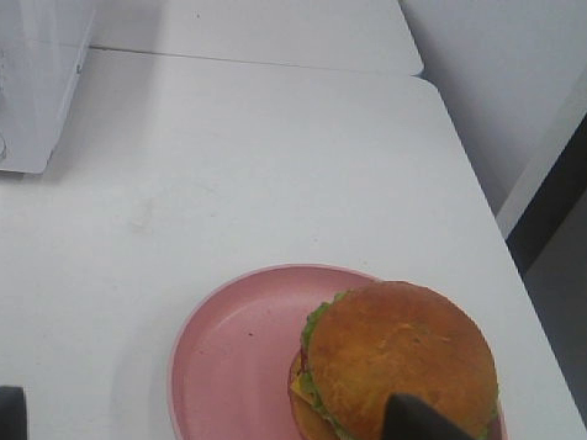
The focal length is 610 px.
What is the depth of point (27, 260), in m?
0.47
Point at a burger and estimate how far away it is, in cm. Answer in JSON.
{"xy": [396, 370], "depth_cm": 30.8}
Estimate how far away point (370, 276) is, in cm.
44.6
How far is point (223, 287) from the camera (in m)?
0.42
